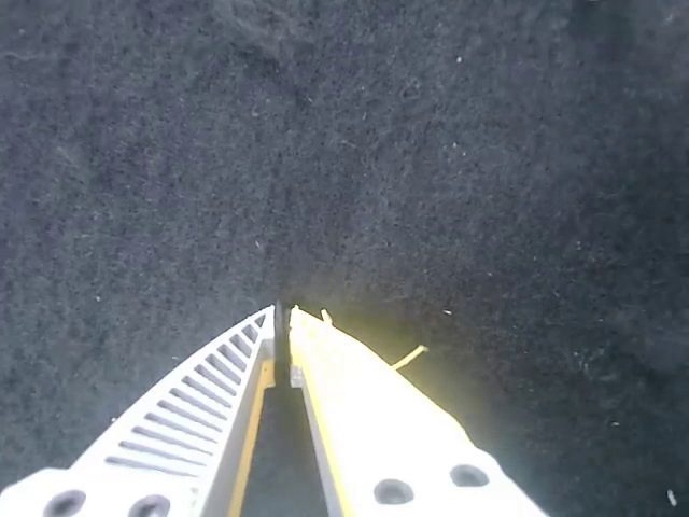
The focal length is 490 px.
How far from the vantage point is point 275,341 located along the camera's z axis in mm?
112

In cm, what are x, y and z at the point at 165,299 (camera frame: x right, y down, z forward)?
(-4.3, 1.2, 12.7)

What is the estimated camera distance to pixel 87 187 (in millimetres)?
130

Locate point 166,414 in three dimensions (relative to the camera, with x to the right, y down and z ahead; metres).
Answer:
(-0.029, 0.028, 0.086)

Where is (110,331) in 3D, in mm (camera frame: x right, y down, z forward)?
(-58, 21, 128)

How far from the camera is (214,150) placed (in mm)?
127

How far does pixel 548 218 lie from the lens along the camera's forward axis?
119 mm

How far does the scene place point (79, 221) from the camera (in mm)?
130

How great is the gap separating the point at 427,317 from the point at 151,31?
103mm

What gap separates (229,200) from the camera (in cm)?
12.6

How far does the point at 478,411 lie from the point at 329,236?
0.056 m

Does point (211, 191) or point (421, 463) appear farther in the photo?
point (211, 191)

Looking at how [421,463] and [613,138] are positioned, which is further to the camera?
[613,138]

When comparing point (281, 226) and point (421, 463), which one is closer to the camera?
point (421, 463)

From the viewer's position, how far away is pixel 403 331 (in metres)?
0.122

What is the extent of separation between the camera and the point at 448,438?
79 millimetres

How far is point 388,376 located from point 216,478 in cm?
3.7

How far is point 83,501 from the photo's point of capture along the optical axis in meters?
0.068

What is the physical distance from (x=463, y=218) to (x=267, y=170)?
5.1cm

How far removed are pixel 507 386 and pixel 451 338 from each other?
0.017 metres
